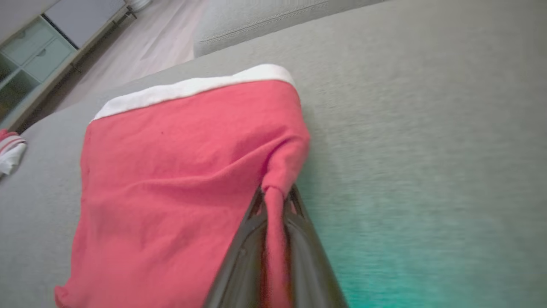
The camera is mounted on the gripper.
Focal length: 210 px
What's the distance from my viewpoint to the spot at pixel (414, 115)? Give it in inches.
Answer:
It's 5.4 in away.
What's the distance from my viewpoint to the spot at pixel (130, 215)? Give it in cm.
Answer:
Roughly 11.2 cm from the viewpoint.
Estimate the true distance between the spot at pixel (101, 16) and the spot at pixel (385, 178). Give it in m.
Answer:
Somewhere around 2.942 m.
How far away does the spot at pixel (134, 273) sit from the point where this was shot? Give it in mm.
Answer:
I'd say 97 mm.
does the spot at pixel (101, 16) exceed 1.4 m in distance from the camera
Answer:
Yep.
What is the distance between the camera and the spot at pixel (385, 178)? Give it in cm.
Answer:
I'd say 12.2 cm.
